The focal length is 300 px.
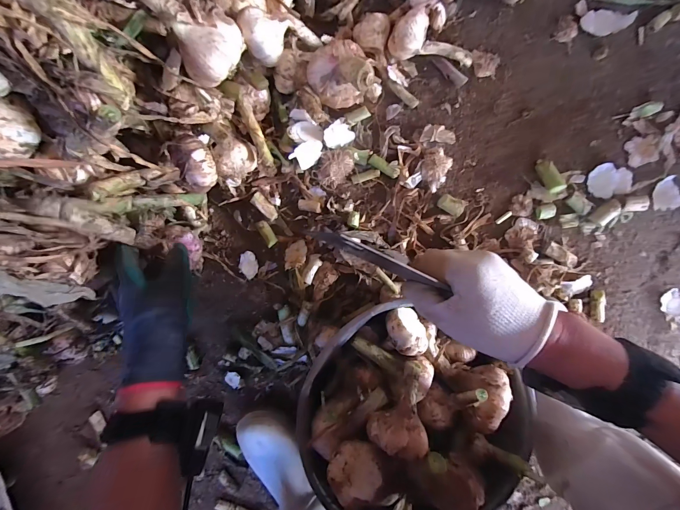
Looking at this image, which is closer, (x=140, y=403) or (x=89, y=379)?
(x=140, y=403)

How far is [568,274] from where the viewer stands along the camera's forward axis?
43.0 centimetres

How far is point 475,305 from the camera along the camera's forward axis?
230 mm

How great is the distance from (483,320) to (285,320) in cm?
29.4

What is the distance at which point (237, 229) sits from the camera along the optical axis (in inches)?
17.71

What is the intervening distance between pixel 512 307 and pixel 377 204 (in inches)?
9.61

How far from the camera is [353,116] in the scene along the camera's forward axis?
16.03 inches

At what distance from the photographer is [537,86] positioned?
1.291 feet

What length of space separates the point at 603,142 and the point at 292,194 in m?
0.421

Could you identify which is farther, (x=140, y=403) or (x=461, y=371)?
(x=461, y=371)

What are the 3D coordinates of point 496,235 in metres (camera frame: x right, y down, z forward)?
(0.218, -0.027, 0.425)

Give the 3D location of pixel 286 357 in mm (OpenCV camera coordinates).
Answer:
(-80, 156, 461)

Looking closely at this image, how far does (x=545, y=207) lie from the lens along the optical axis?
1.361 feet

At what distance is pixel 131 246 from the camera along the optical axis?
346 mm

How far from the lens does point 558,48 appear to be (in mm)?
386

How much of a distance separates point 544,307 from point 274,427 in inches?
16.40

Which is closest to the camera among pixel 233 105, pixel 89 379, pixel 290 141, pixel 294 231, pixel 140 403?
pixel 140 403

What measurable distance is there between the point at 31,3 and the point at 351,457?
0.419 m

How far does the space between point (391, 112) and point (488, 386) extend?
13.92 inches

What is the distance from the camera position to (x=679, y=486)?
23.6 cm

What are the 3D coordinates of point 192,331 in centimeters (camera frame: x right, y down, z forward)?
(-23.6, 12.3, 48.8)

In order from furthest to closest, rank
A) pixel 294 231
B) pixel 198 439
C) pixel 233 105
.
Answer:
pixel 294 231
pixel 233 105
pixel 198 439

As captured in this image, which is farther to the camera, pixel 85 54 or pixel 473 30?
pixel 473 30
